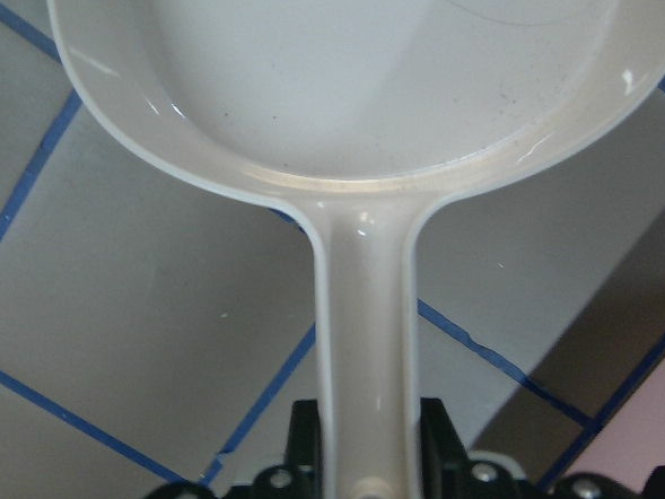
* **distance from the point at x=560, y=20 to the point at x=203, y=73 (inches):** 5.8
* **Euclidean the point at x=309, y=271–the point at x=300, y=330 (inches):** 1.9
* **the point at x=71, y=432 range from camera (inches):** 16.8
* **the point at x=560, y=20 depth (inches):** 8.2
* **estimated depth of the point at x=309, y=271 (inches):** 15.7
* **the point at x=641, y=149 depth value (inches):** 15.1
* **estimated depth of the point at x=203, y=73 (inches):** 8.8
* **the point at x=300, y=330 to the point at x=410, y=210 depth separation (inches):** 9.7
